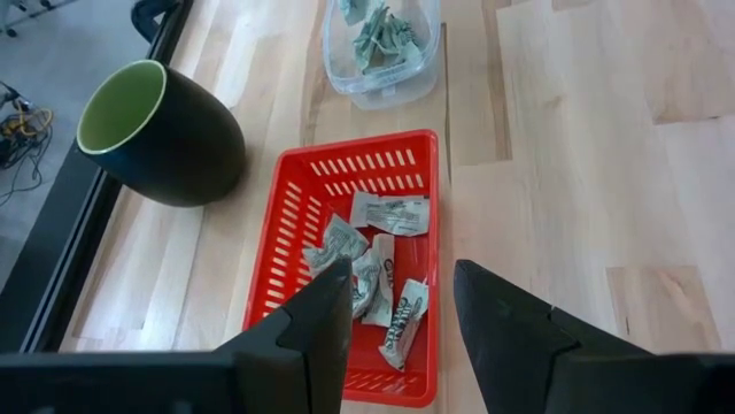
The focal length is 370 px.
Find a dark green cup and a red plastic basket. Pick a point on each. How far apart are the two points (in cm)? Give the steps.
Dark green cup: at (159, 133), depth: about 26.0 cm
Red plastic basket: at (386, 165), depth: about 25.3 cm
Gap in the image plane: about 16.1 cm
Depth gap = 26.0 - 25.3 = 0.7 cm
Distance = sqrt(gap in the image plane^2 + depth gap^2) = sqrt(16.1^2 + 0.7^2) = 16.1 cm
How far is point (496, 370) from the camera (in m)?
0.08
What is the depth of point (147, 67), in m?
0.28
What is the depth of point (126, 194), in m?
0.40
